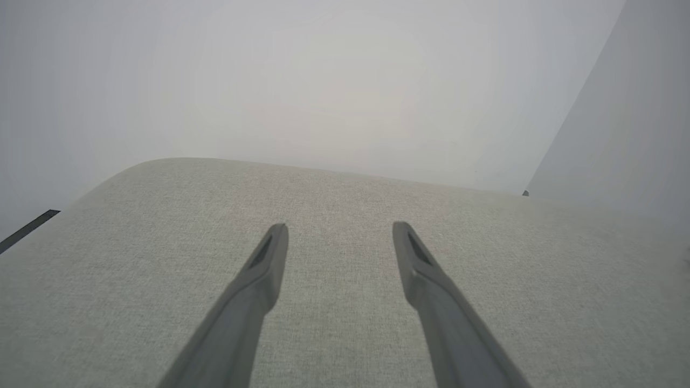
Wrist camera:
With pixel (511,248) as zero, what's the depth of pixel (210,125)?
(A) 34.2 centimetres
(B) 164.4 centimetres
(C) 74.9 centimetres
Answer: A
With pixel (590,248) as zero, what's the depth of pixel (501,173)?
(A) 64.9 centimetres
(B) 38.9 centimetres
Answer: B
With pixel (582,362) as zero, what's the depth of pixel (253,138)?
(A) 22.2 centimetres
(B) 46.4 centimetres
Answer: B
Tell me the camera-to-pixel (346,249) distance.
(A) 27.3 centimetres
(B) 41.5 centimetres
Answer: A
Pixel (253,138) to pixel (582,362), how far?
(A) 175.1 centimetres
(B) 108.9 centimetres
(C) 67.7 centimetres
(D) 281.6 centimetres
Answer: C
